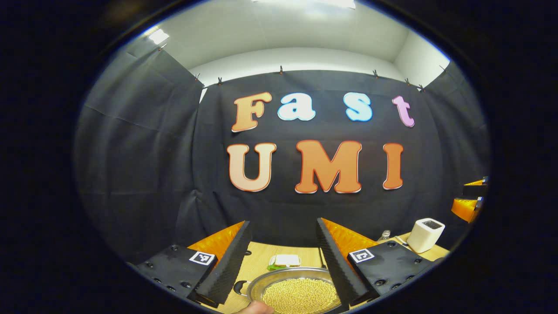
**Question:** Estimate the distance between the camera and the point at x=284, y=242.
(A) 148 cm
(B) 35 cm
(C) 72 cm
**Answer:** (C)

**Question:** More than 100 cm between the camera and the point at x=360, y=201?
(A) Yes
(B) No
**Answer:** (B)

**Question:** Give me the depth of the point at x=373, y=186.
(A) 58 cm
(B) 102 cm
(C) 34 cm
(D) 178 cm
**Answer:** (A)

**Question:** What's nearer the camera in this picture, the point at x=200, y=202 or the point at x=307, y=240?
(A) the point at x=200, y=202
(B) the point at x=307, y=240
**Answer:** (B)

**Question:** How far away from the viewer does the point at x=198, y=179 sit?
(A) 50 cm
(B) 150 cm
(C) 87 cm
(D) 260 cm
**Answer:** (C)

